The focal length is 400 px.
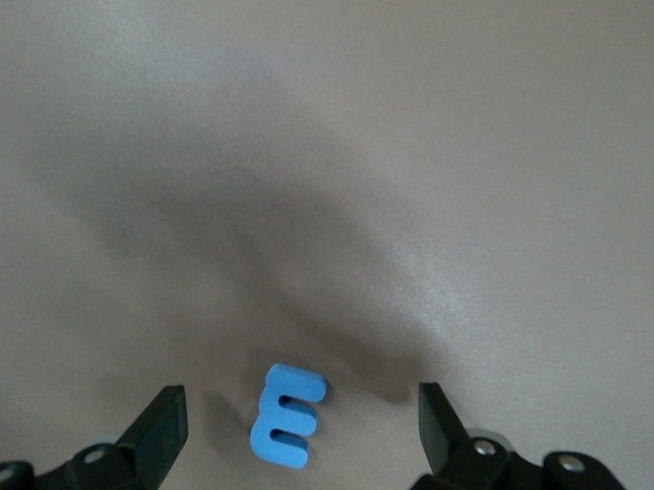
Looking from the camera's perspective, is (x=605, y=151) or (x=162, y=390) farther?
(x=605, y=151)

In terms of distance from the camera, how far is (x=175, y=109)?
0.527ft

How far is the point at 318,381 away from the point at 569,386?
0.343ft

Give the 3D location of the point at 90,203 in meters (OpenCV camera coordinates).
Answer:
(-0.098, -0.018, 0.162)

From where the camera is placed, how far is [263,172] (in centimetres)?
16.1

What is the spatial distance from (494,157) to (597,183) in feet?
0.145

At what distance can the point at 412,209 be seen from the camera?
0.529 feet

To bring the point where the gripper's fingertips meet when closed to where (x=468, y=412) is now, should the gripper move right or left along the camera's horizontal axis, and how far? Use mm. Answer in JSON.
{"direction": "right", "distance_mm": 69}

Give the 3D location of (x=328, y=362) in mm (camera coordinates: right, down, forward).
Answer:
(0, 48, 163)

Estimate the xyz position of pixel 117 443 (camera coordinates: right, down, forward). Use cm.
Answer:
(-6.1, 5.7, 11.3)

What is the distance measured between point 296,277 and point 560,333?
111 mm

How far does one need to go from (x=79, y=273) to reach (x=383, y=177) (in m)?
0.131

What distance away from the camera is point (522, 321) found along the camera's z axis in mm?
162

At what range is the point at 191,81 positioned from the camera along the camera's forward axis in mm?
161

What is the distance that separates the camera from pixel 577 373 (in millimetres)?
163

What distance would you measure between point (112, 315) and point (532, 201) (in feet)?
0.588

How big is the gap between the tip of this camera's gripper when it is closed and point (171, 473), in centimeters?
6.6

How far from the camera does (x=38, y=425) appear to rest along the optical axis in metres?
0.163

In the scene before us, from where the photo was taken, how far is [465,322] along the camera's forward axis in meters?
0.162

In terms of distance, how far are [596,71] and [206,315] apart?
0.188 m

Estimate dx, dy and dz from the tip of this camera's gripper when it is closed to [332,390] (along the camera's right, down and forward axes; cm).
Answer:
(1.2, 0.0, -0.1)

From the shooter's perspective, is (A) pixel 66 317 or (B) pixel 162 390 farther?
(A) pixel 66 317

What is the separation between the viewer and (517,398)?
0.163 metres

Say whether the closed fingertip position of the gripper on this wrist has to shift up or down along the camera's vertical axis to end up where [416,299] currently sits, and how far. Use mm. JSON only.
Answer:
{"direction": "up", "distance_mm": 38}
